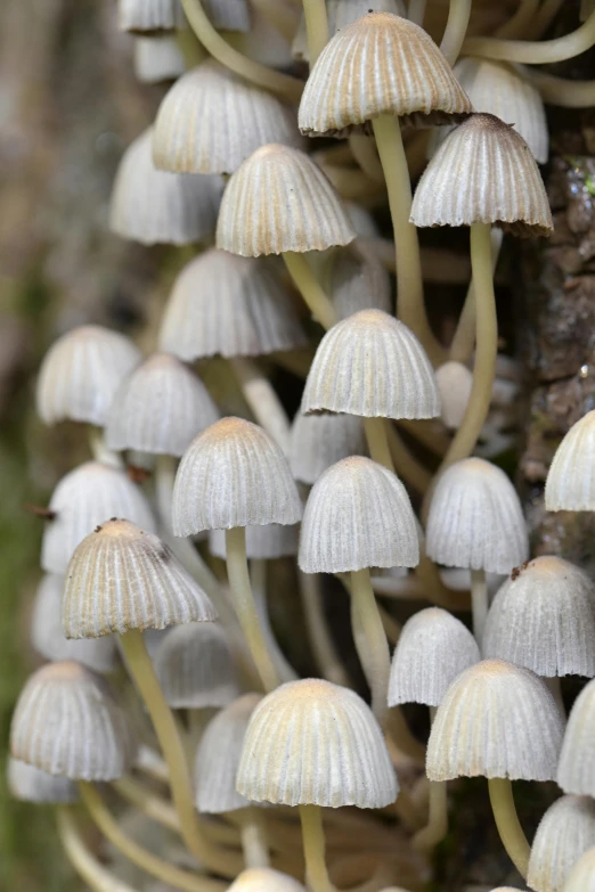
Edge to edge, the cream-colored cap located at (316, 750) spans 1 cm.
